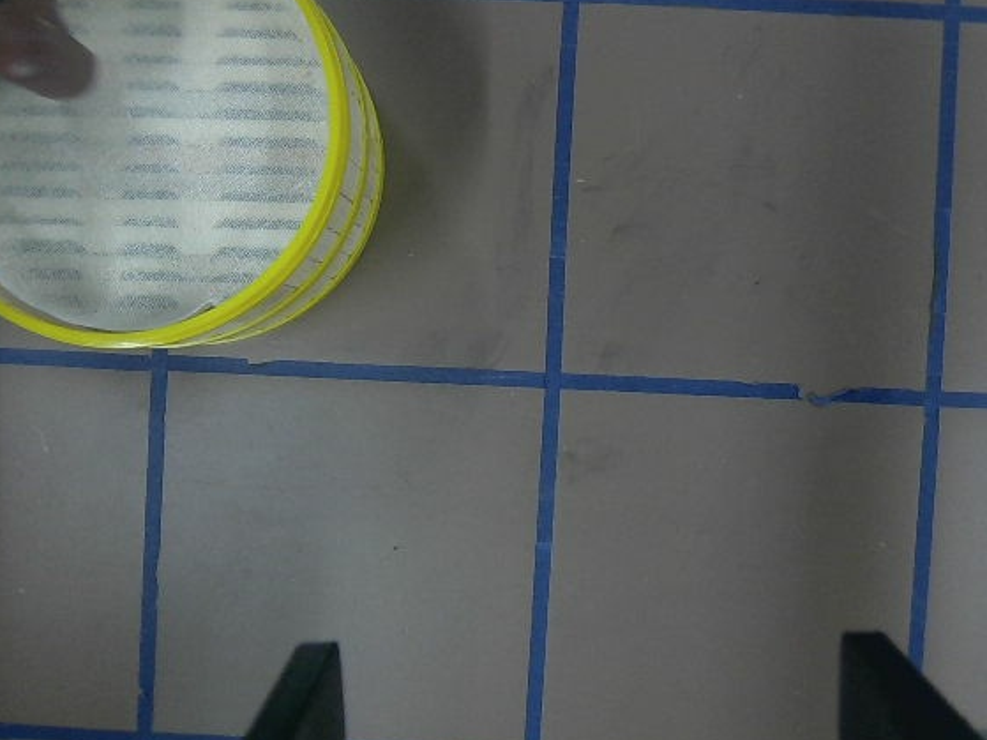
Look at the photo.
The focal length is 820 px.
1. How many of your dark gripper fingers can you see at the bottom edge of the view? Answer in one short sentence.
Two dark gripper fingers are visible at the bottom edge.
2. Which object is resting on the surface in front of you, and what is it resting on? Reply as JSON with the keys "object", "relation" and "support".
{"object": "round yellow-rimmed object", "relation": "on", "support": "grey surface with blue lines"}
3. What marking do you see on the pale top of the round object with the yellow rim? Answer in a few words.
rows of short grey dashes
4. Operator check: the steamer at pixel (354,126) left or right of TCP?
Left.
5. What's the remaining forward stroke to the steamer at pixel (354,126)?
251 mm.
